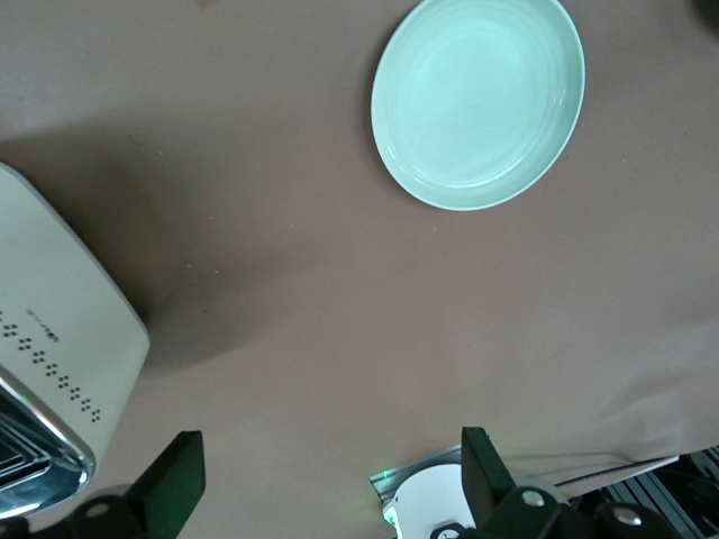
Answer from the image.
How far would I have to move to get from pixel 697,312 to pixel 495,522 in a straight line? Measure in inches. No need to be exact. Don't use digits. Twenty-six inches
How much distance lies between pixel 628,172 and pixel 46,518, point to point? Measure in inches. No need to be exact. Don't use digits. Thirty-four inches
How far is it from pixel 257,144 over to pixel 103,399? Measure in inches. No need to be exact. Don't use digits. Ten inches
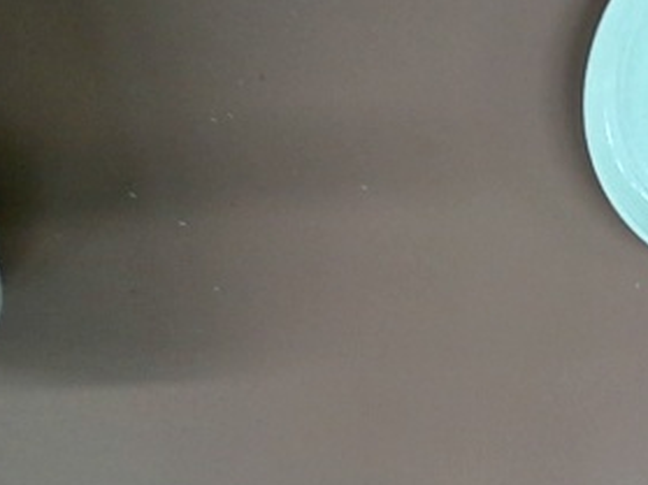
How far would I have to move to get from pixel 66,10 to pixel 544,29 in a straight line? Measure in inches. No need to be exact. Don't use digits. Eight inches
How much distance lies between pixel 45,344 and pixel 412,337, point to point? Measure in inches. No need to be exact. Don't use digits. Eight inches
How far is it from pixel 305,333 over to pixel 203,472? Measure in inches. No need to be exact. Don't use digits. Five inches
